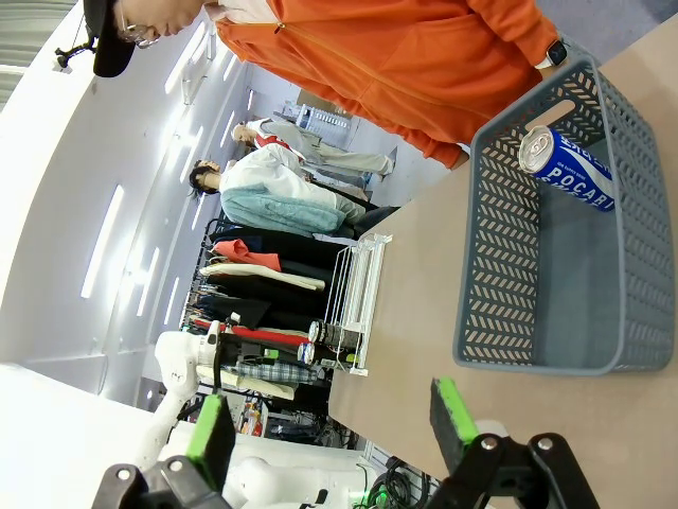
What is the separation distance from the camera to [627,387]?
1.091 ft

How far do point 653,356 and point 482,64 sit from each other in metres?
0.522

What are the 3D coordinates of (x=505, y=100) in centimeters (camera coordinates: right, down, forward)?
(31.7, -30.6, 61.8)

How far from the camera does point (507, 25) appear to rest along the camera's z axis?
0.471 meters

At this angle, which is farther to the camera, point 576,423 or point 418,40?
point 418,40

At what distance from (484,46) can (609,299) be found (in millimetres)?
440

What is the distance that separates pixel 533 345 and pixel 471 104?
43.1 cm

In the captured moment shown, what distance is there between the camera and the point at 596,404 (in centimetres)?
37.4

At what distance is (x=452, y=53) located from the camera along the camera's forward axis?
0.551 m

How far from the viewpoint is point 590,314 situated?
434 mm

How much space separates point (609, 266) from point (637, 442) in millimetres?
229

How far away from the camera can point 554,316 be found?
0.511 m

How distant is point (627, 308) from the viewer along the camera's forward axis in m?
0.257

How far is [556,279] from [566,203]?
12.1 cm

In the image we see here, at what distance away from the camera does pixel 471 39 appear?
529 mm

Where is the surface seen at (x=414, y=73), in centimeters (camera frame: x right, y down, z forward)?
(13.9, -33.0, 59.7)

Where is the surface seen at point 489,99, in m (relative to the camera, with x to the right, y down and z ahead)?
(0.283, -0.302, 0.615)

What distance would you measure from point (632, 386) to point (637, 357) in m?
0.101

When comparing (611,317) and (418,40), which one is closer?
(611,317)

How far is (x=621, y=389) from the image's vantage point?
341 mm
